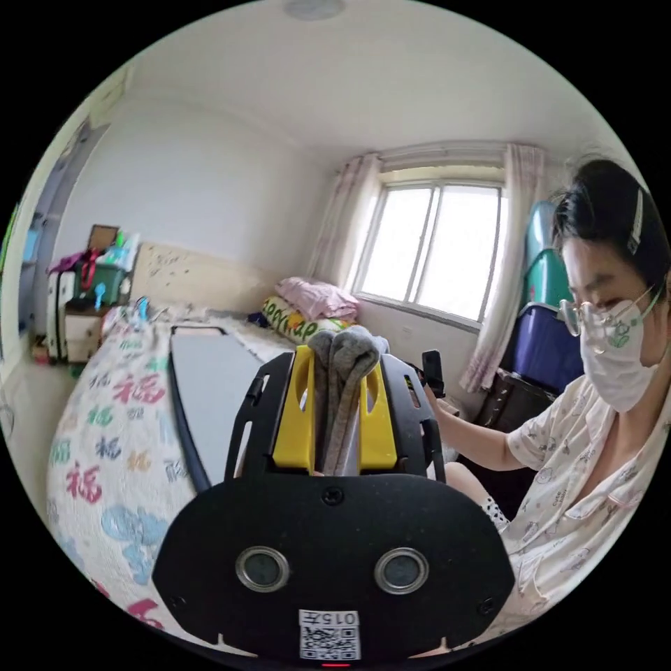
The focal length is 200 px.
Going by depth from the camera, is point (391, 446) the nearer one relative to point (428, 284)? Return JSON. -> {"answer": true}
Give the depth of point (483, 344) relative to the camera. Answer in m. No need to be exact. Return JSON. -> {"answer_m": 1.0}
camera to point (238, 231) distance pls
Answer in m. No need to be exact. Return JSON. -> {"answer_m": 1.7}
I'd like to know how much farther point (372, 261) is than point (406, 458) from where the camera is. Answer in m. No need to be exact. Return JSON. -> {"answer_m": 2.0}
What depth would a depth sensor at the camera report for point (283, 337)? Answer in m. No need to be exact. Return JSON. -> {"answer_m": 1.7}
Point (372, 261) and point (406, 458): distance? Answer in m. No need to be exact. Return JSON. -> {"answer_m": 2.3}
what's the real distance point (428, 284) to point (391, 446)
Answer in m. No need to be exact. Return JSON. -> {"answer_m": 1.9}
